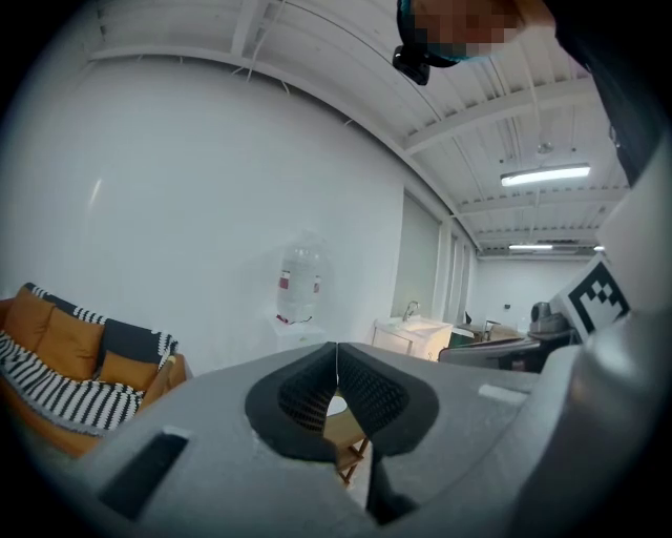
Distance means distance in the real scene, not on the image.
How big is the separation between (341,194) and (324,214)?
0.27 m

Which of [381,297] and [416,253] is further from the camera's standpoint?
[416,253]

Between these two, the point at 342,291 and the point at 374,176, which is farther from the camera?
the point at 374,176

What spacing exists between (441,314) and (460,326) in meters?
1.32

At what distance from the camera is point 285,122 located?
1006mm

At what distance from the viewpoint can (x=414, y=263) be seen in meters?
2.29

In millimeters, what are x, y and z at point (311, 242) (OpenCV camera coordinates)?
(-155, -147, 941)

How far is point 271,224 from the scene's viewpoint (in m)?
1.00

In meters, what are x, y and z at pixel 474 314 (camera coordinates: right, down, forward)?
(4.427, 1.559, 4.081)

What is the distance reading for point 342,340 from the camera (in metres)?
1.34

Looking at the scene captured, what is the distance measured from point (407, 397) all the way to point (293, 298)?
850 millimetres

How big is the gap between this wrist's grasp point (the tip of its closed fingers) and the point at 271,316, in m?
0.96

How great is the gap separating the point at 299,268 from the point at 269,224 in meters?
0.40

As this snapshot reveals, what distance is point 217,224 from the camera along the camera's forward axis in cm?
81.6

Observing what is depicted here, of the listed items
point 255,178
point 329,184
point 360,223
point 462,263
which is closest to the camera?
point 255,178

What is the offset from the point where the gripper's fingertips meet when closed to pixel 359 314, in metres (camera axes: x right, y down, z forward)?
(0.203, 0.397, 1.330)

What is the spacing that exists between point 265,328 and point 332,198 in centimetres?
112.0

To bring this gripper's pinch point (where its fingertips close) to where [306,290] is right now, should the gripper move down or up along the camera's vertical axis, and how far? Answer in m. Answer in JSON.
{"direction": "down", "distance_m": 0.081}

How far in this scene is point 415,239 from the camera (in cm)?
231.6

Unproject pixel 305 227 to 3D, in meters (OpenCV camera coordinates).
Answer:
(-0.235, -0.287, 1.133)

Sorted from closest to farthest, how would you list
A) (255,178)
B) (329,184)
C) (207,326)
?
(207,326) < (255,178) < (329,184)

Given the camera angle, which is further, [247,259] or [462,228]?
[462,228]

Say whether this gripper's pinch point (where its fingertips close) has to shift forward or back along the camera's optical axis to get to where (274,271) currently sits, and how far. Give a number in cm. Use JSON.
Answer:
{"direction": "forward", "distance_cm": 90.6}

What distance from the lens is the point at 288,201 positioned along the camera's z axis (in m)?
1.06

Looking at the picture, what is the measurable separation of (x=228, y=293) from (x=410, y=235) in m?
2.30

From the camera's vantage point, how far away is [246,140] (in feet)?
2.83

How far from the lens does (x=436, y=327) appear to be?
173.3cm
